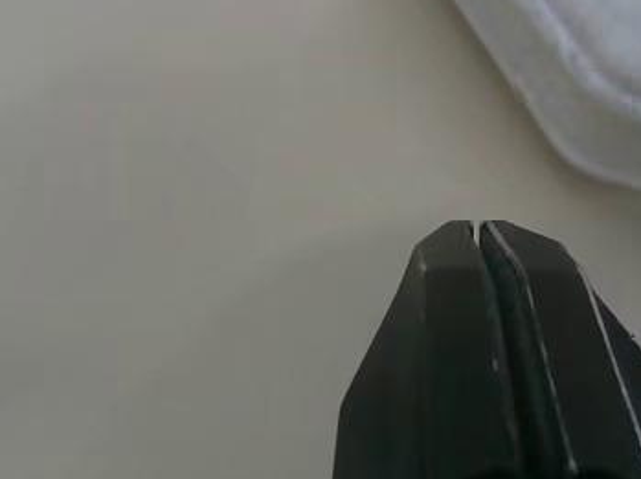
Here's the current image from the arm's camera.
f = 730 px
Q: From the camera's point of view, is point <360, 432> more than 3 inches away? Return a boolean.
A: False
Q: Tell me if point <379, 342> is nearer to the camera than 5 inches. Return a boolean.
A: True
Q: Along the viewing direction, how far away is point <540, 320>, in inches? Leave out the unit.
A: 2.6
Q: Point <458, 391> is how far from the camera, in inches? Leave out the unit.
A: 2.4
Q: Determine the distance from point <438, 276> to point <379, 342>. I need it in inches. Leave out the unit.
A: 0.4
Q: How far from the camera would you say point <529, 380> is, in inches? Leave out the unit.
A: 2.4
